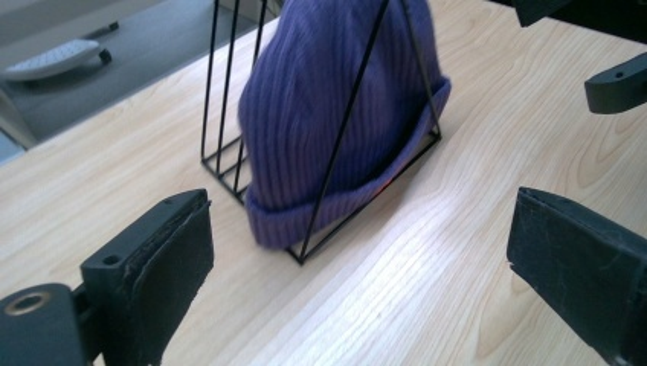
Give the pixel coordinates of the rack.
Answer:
(217, 92)

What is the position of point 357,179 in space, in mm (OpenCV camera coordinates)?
(29, -3, 281)

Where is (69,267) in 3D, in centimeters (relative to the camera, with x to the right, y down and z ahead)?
(-22.0, 7.3, 28.3)

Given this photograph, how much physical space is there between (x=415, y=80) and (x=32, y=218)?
37.7 cm

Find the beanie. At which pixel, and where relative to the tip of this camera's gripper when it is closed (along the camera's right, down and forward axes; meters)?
(336, 115), offset (-0.002, -0.051, 0.098)

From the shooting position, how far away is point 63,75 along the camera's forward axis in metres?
1.525

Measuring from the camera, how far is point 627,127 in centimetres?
32.7

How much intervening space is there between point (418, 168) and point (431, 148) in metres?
0.029

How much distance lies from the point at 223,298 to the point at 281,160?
0.130m

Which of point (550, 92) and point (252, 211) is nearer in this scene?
point (252, 211)

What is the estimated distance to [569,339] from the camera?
22.1 cm

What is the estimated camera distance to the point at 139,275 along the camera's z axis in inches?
2.45

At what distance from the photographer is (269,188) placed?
212 millimetres

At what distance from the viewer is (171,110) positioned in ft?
1.313

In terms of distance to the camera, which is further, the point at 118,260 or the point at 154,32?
the point at 154,32

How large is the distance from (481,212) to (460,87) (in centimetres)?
17.1

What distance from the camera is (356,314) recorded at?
0.792ft

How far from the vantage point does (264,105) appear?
6.91 inches

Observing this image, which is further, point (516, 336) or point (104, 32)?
point (104, 32)
